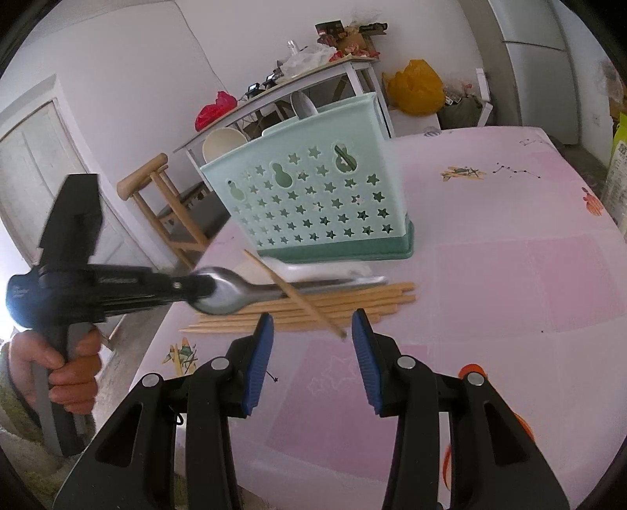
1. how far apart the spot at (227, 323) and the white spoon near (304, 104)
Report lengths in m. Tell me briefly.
Close to 0.233 m.
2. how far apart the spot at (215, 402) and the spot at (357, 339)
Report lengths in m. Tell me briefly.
Close to 0.068 m.
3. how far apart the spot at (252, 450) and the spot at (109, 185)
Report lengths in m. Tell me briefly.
Close to 1.949 m.
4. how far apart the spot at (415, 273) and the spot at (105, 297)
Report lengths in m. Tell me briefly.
Close to 0.234 m.
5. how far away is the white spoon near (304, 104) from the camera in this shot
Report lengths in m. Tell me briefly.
Depth: 0.184 m.
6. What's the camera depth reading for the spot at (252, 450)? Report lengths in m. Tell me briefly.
Close to 0.133 m.
